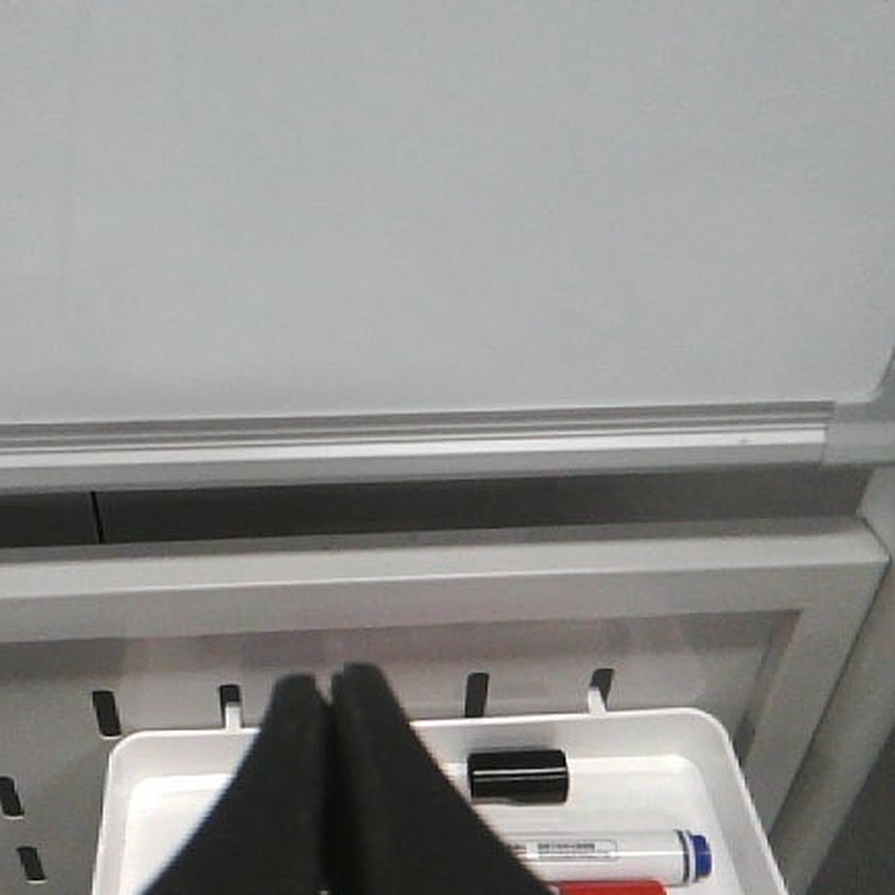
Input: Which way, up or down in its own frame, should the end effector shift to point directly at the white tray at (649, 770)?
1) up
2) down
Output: 2) down
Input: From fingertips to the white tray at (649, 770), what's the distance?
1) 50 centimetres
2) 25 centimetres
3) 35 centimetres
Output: 2) 25 centimetres
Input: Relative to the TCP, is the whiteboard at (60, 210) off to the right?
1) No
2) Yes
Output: 1) No
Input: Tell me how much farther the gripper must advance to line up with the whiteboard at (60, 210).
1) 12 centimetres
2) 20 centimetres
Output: 1) 12 centimetres
